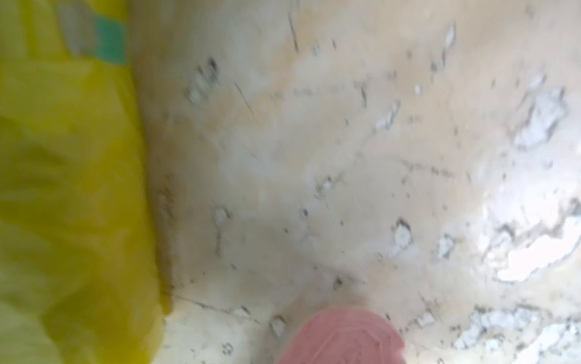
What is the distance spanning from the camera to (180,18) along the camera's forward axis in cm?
10.9

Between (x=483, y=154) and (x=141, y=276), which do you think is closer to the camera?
(x=483, y=154)

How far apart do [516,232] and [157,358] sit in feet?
0.477

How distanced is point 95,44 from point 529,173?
0.379 ft

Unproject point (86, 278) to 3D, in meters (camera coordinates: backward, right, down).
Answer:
(-0.097, -0.054, 0.024)

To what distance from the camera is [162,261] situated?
0.133 meters

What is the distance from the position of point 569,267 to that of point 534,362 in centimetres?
3.3

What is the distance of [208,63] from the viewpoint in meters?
0.109

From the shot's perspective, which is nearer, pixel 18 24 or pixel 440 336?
pixel 18 24

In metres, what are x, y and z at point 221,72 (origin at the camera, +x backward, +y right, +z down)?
(-0.108, -0.020, -0.031)

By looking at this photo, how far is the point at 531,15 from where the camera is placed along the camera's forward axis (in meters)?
0.078

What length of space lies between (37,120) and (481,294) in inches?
4.89

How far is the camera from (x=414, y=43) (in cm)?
8.9

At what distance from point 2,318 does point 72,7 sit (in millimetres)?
73

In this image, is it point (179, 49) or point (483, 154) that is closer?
point (483, 154)

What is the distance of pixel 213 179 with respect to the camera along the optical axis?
0.117 meters

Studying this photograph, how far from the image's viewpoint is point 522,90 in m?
0.082

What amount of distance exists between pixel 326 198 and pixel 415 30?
0.170ft

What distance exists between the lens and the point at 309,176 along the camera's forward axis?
106mm

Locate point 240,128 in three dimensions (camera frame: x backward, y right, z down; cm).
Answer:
(-11.0, -1.5, -1.5)

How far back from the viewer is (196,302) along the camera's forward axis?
13.2 centimetres
